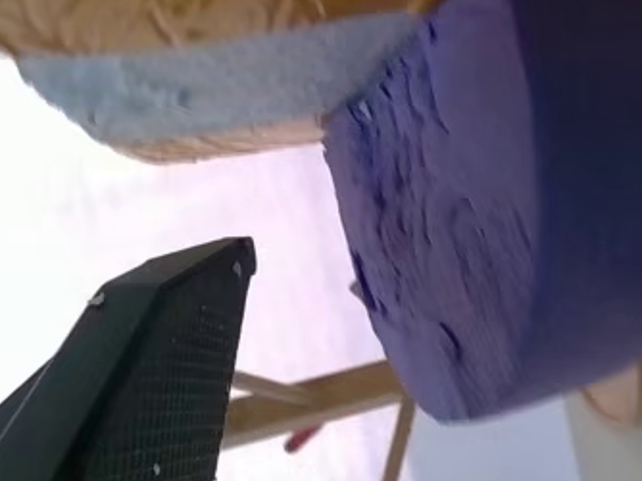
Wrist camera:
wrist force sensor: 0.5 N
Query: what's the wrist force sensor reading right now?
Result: The wrist force sensor reads 0.5 N.
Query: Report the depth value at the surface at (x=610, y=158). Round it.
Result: 0.06m
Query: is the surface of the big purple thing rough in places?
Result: Yes, rough and pitted
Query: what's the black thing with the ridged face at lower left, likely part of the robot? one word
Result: Gripper
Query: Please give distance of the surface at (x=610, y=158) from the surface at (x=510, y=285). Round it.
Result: 0.02m
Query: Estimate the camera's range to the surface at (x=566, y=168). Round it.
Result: 0.06m
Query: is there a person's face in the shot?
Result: No, no face visible
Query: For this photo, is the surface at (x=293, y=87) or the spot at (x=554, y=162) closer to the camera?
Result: the spot at (x=554, y=162)
